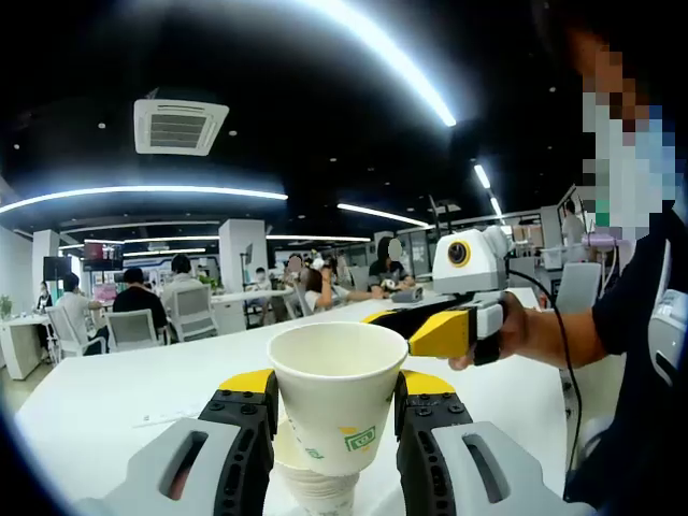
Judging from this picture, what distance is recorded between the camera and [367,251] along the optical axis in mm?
5648

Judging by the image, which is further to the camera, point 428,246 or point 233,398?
point 428,246

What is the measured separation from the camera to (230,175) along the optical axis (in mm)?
3093

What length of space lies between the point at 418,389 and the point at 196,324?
98.27 inches

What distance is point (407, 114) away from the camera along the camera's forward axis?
6.833 feet

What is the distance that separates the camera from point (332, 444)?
0.09 m

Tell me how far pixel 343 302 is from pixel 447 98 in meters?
2.39

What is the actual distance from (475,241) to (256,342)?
0.86 meters

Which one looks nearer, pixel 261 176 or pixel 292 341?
pixel 292 341

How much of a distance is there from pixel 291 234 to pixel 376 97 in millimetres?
4265

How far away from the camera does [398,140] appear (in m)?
2.67

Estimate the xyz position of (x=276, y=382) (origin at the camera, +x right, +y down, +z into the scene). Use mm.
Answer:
(-31, 54, 98)

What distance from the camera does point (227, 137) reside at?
6.922 feet

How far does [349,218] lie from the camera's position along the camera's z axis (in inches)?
222.31

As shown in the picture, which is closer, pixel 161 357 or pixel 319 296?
pixel 161 357

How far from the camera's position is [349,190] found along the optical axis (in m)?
4.43

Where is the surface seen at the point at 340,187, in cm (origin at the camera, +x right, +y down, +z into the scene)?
(-1.3, -159.6, 422.9)
